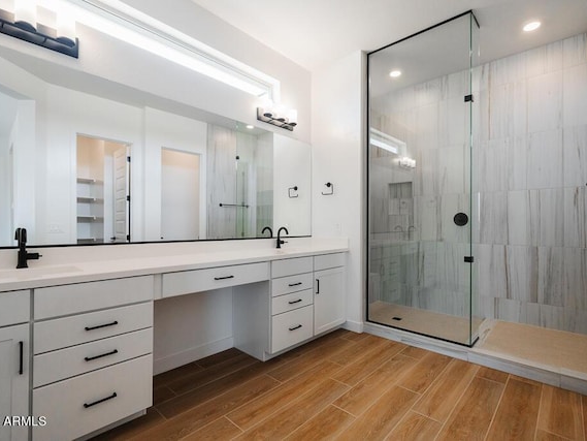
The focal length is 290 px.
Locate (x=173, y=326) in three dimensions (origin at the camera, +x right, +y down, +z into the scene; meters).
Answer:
(-0.90, 0.80, 2.16)

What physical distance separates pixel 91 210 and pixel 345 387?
197cm

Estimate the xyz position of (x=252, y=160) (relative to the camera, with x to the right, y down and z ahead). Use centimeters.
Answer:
(-39, -56, 269)

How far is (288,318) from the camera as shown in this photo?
2.28m

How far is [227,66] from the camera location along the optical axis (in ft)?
8.23

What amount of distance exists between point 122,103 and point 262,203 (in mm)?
1347

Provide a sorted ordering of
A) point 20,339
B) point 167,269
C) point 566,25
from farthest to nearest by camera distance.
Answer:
point 566,25 → point 167,269 → point 20,339

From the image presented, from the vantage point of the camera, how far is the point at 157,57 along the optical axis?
207cm

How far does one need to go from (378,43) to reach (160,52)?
78.2 inches

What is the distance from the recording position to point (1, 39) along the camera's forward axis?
1.52m

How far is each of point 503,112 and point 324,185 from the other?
202 centimetres

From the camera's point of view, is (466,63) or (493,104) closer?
(466,63)

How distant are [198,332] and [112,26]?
2.25 m

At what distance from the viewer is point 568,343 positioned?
236cm

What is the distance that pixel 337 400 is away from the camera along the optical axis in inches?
68.9

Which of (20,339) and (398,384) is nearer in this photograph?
(20,339)

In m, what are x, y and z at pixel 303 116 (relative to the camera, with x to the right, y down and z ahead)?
(0.12, -1.17, 3.22)

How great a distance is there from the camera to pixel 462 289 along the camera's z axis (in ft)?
8.43

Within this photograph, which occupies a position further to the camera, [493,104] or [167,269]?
[493,104]

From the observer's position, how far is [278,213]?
292 centimetres

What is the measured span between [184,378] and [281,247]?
4.41 ft

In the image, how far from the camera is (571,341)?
2.40 metres

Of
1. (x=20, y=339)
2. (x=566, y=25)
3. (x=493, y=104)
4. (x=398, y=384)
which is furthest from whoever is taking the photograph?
(x=493, y=104)
